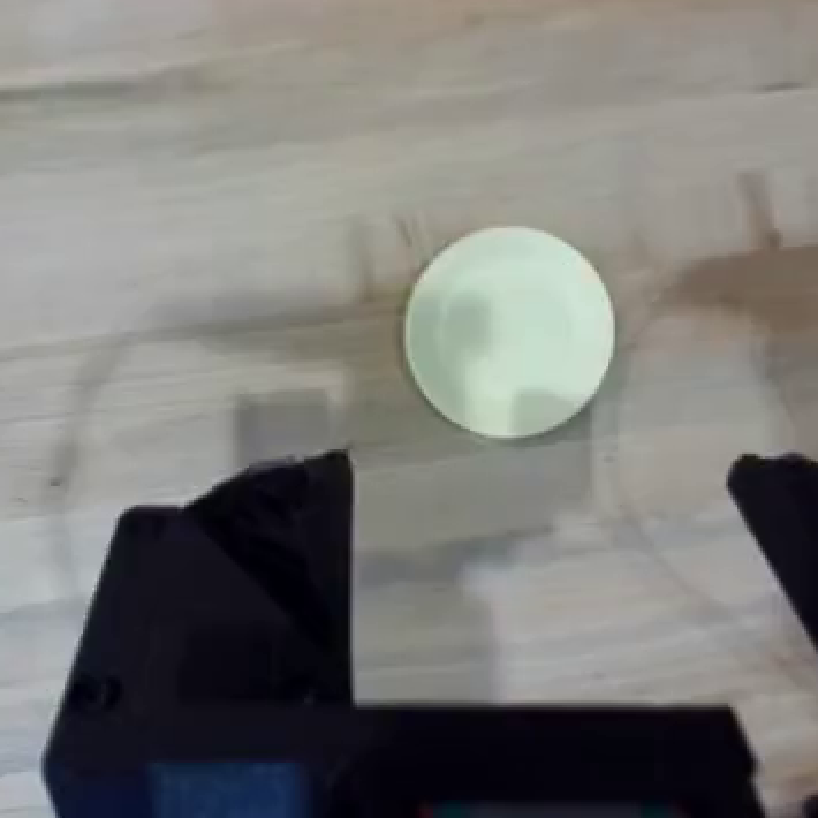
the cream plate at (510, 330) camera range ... 463 millimeters
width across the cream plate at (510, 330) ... 116 millimeters
